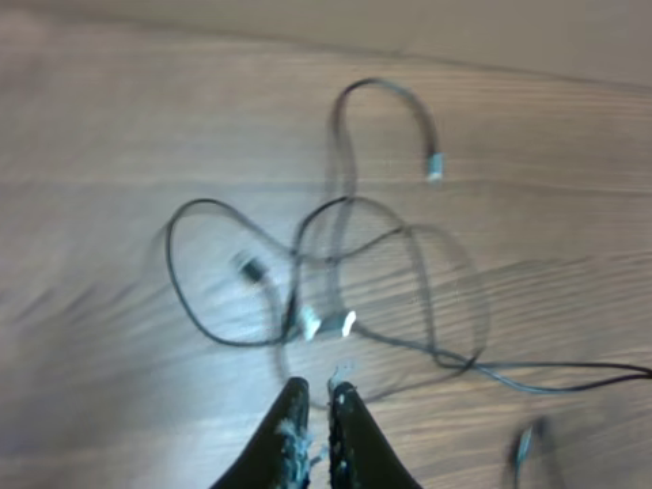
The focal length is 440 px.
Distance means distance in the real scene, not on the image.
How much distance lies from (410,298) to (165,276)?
0.241 metres

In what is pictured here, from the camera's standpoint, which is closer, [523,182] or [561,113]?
[523,182]

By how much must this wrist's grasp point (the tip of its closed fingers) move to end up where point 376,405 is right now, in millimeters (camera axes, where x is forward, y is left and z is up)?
(324, -50, -119)

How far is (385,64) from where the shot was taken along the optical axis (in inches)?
20.46

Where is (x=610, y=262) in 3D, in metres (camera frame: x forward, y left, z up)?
(0.569, -0.370, -0.024)

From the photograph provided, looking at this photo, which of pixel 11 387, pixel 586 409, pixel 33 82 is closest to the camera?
pixel 11 387

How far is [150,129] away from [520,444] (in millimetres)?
490

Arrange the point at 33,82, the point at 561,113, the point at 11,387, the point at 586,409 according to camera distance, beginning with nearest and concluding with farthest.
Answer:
the point at 11,387 → the point at 33,82 → the point at 586,409 → the point at 561,113

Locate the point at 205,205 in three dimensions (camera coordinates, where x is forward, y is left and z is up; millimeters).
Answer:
(409, 111, 36)

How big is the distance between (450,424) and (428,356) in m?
0.070

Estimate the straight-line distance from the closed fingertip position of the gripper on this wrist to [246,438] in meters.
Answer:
0.315

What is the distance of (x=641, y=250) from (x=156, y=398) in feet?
2.054

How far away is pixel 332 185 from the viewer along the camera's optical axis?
18.04 inches

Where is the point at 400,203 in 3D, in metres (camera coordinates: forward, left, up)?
(0.481, -0.081, 0.045)

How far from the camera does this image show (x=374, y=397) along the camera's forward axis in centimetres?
42.0

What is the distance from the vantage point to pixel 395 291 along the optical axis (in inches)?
17.88

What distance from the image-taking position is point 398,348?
0.441 meters

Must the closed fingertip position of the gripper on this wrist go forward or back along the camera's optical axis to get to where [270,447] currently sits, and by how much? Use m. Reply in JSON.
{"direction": "back", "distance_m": 0.031}

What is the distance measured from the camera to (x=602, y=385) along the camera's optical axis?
1.698 feet

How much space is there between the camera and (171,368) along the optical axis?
36.7 centimetres

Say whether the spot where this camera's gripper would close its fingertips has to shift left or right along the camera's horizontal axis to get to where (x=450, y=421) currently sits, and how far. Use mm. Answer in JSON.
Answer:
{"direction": "right", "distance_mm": 126}

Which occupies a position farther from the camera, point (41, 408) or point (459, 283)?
point (459, 283)

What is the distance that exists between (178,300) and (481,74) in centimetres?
46.6

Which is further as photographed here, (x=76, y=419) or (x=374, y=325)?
(x=374, y=325)

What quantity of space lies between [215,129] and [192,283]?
152mm

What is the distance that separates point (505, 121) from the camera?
1.853 feet

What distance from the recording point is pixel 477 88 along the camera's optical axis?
561 mm
